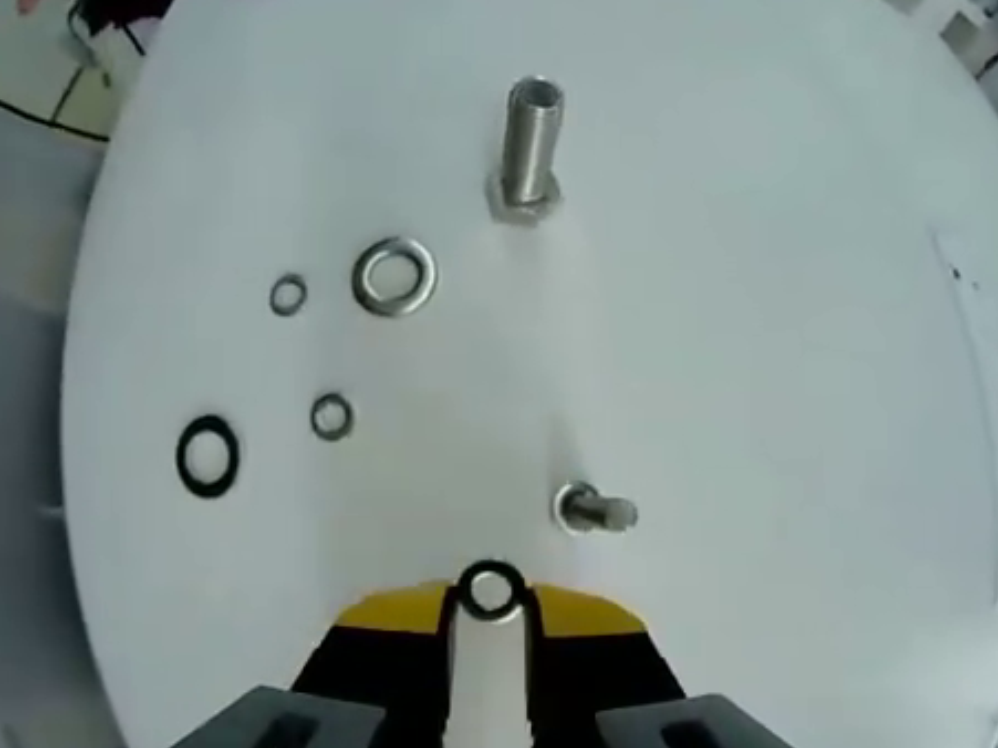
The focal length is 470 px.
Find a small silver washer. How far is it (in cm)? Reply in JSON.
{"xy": [397, 246], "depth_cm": 19.6}
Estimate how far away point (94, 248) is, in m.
0.20
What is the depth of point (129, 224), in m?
0.20
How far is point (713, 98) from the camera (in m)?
0.22
